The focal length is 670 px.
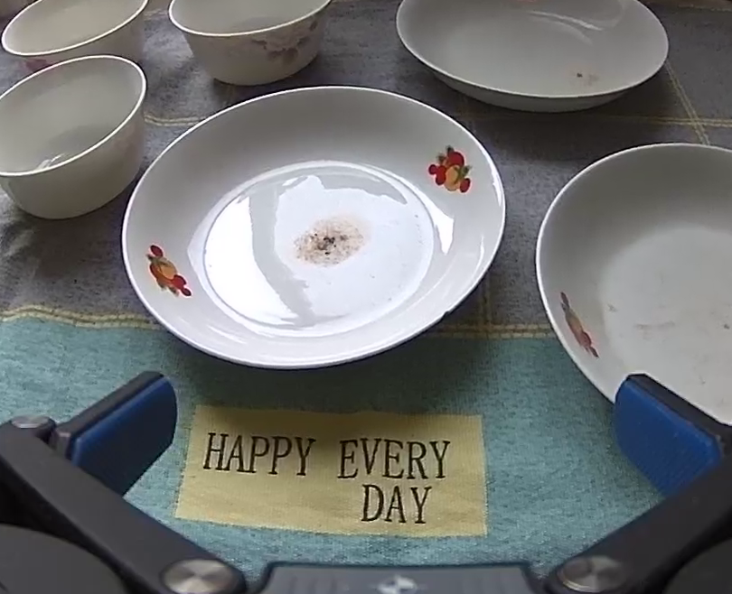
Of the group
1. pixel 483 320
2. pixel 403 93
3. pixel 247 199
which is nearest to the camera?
pixel 483 320

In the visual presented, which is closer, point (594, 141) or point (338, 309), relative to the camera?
point (338, 309)

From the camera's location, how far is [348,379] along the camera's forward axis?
0.27 m

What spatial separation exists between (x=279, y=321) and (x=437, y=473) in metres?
0.09

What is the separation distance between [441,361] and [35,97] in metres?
0.27

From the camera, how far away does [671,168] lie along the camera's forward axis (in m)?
0.31

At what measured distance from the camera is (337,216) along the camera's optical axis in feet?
1.06

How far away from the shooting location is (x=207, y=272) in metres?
0.30

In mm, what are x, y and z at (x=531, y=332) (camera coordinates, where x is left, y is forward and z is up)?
(-71, 284, -16)

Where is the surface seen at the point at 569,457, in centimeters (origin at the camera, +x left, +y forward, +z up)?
(-7.8, 24.7, -6.4)

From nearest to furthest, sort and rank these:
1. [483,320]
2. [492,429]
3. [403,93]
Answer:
[492,429]
[483,320]
[403,93]

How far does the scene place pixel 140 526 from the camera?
2.87 inches

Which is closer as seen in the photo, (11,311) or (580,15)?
(11,311)

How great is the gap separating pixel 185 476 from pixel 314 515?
0.05 m

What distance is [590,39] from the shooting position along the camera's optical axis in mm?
416

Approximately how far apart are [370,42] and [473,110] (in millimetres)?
102

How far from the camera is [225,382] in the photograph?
10.88 inches

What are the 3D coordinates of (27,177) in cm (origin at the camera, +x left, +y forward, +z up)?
(16.5, 29.2, 5.4)

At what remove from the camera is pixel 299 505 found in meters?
0.24

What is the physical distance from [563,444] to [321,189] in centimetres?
17.4

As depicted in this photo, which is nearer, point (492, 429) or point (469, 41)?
point (492, 429)

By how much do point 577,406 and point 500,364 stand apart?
0.123 feet

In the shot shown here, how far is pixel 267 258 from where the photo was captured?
30.9 centimetres
